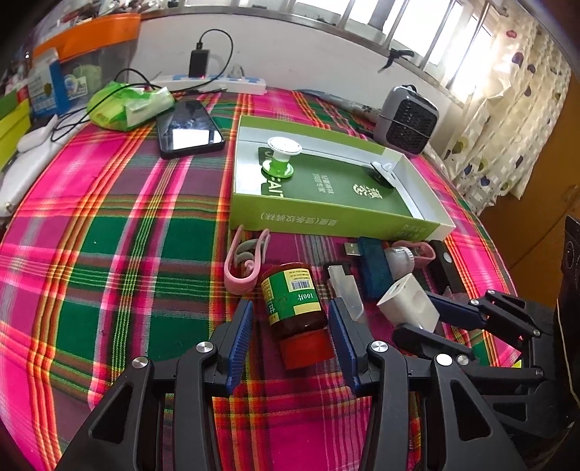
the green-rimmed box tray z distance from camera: 22.3 centimeters
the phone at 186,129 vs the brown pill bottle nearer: the brown pill bottle
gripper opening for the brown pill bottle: 2.9 centimeters
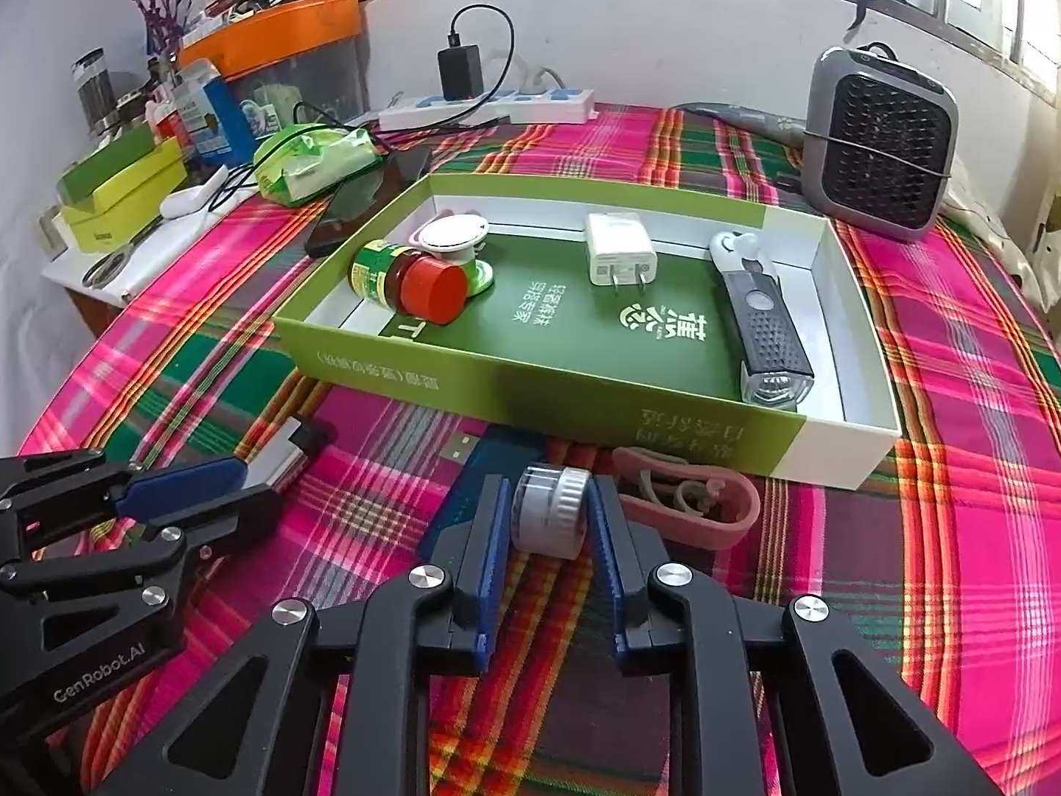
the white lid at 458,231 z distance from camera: 20.3 centimeters
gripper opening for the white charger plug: 3.1 centimeters
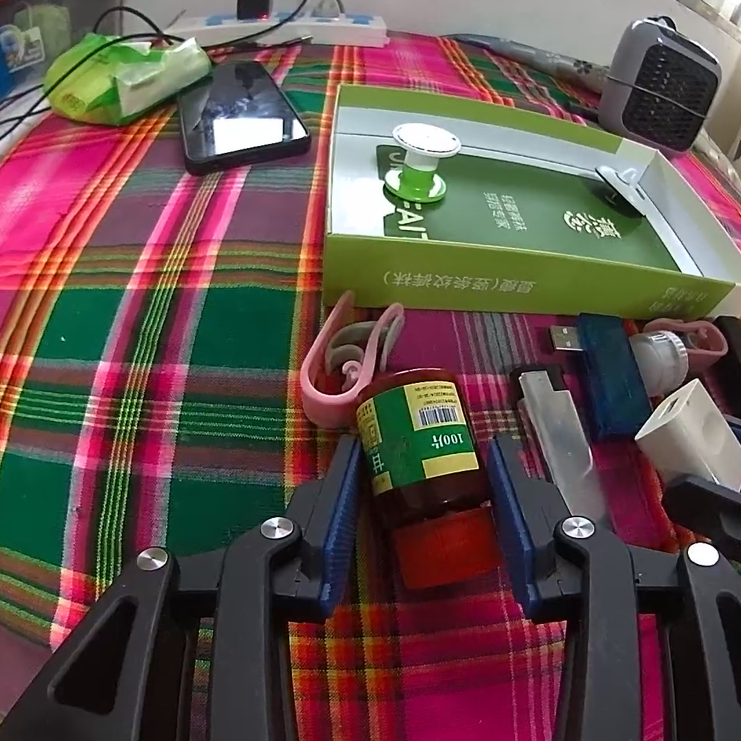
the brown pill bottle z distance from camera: 10.1 centimeters
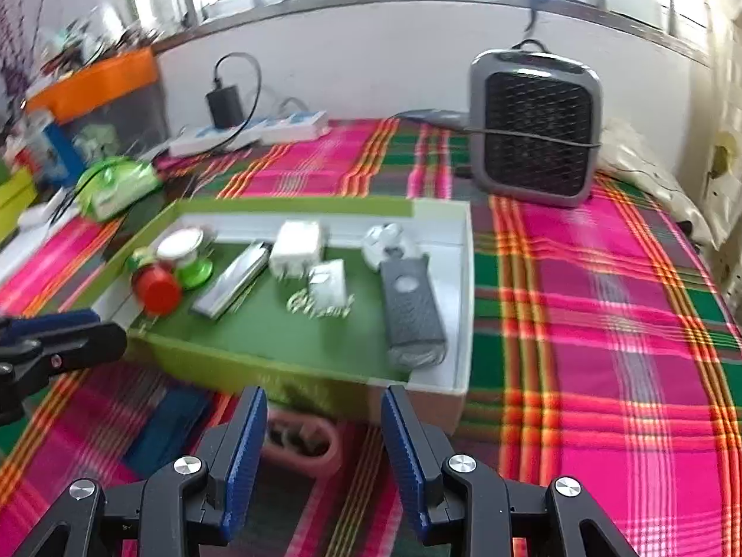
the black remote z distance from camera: 16.6 centimeters
